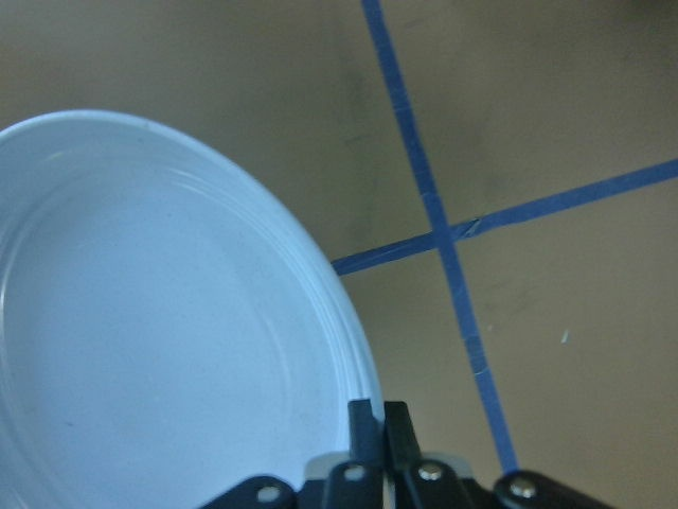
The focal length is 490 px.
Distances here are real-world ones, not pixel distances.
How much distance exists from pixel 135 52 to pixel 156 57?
0.043 ft

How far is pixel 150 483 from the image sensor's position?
0.673 feet

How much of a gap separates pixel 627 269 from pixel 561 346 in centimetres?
5.7

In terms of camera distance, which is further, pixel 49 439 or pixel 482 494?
pixel 49 439

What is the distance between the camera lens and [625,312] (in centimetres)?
28.2

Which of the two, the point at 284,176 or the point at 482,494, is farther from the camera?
the point at 284,176

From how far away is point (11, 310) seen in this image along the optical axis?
7.86 inches

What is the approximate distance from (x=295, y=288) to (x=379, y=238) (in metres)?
0.119

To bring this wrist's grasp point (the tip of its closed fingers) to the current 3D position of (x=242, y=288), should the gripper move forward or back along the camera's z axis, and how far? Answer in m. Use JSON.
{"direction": "forward", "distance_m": 0.026}

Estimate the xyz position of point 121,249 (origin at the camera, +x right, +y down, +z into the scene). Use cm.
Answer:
(-8.4, -0.2, 18.9)

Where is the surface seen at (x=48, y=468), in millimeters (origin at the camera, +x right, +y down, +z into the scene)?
(-128, 93, 214)

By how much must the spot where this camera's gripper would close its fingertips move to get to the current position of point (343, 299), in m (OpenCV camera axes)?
(-0.011, -0.042, 0.011)

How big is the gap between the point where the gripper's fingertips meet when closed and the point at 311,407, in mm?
35

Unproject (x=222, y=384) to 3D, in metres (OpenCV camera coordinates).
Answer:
(-0.047, 0.051, 0.195)

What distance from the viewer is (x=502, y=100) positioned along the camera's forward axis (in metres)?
0.275

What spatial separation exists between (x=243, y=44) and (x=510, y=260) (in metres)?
0.197

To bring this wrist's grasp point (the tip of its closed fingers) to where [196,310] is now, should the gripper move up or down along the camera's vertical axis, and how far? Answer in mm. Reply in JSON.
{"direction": "up", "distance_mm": 36}

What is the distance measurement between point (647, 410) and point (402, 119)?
0.730 feet

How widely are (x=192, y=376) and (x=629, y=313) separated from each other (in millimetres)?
241

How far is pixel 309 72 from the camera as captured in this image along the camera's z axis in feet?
0.922

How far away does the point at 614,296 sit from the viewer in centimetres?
28.1

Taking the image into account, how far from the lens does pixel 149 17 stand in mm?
284

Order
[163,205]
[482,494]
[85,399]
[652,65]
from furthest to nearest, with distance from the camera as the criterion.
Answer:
[652,65]
[85,399]
[163,205]
[482,494]

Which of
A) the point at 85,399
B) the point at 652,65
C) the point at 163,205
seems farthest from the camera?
the point at 652,65

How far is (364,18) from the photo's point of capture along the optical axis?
10.85 inches

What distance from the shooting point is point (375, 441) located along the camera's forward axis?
0.432 feet

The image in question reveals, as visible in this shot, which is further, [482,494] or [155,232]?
[155,232]
